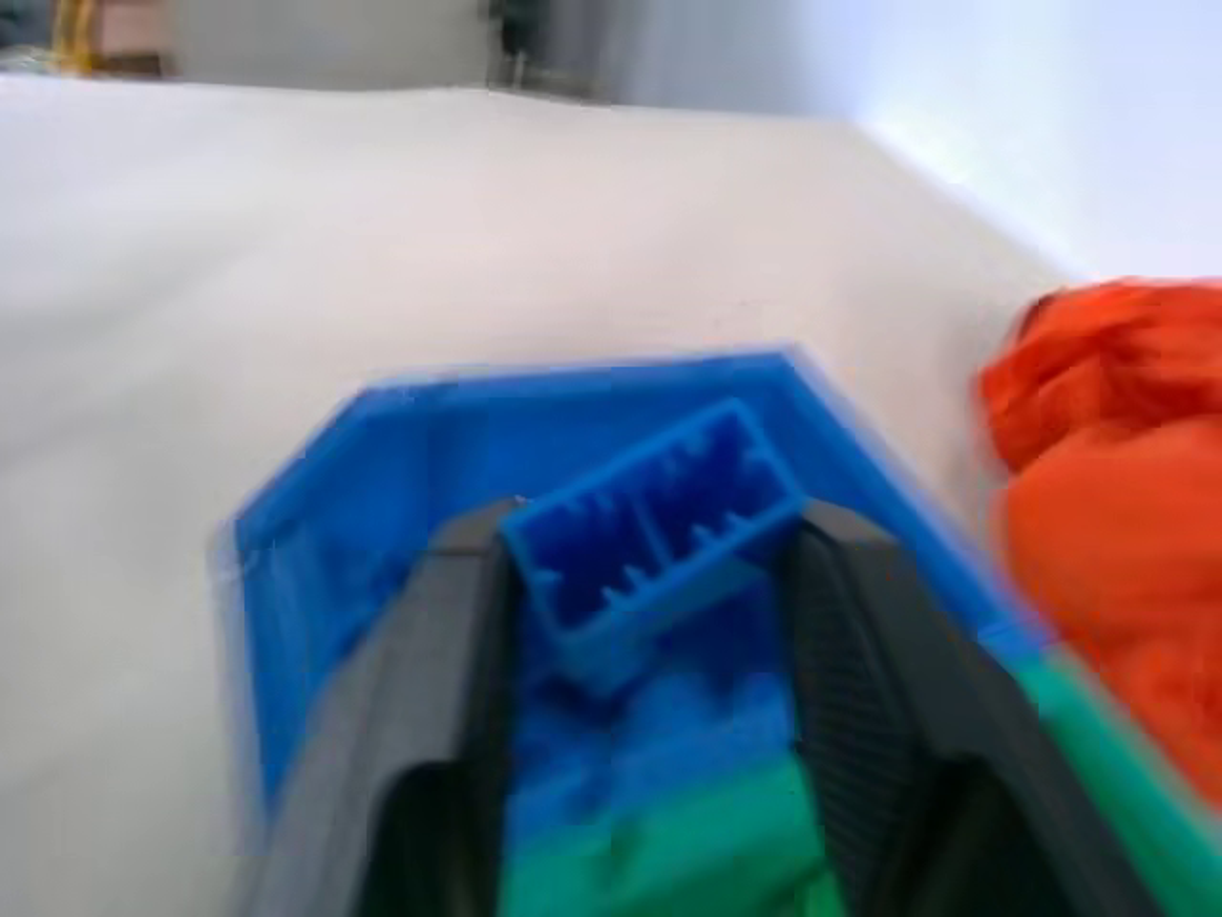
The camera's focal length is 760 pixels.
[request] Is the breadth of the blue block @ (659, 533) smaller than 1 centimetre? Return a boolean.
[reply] False
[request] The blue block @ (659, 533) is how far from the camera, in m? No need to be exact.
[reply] ~0.09 metres.
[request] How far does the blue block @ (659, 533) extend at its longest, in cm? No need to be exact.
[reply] ~3 centimetres.
